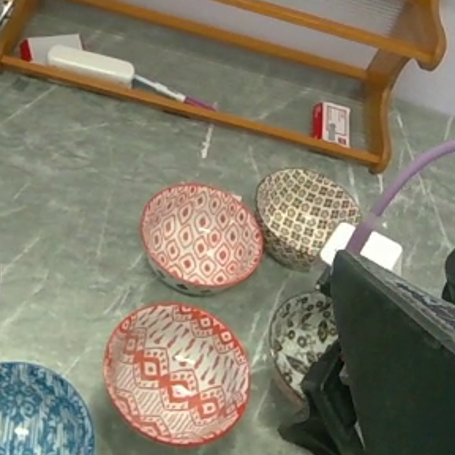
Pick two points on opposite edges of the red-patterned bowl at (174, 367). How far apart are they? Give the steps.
True size ~ 11.1 cm
Edges: (176, 304), (176, 444)
Size in pixels = 444 - 304 = 140 px
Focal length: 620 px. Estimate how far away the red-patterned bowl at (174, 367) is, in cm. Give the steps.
Depth = focal length * true size / size in pixels = 620 * 11.1 / 140 = 49.2 cm
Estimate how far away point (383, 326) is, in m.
0.110
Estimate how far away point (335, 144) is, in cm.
75.5
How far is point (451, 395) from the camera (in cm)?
8.2
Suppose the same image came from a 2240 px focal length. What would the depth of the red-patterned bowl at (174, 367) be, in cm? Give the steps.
Depth = focal length * true size / size in pixels = 2240 * 11.1 / 140 = 177.6 cm
